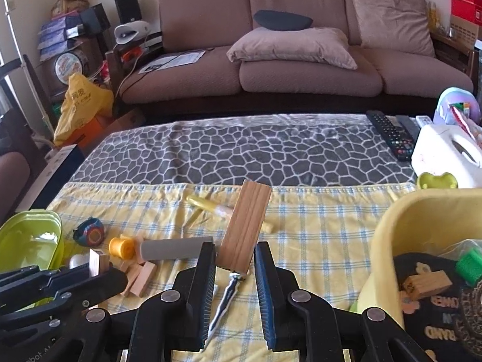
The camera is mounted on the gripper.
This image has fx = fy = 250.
After rotating the image 180 degrees, is the light wooden block at (146, 272) on the left or right of the wood block at (243, 230)? right
If the photo is flipped horizontally, on which side of the wood block at (243, 230) would the light wooden block at (146, 272) appear: left or right? right
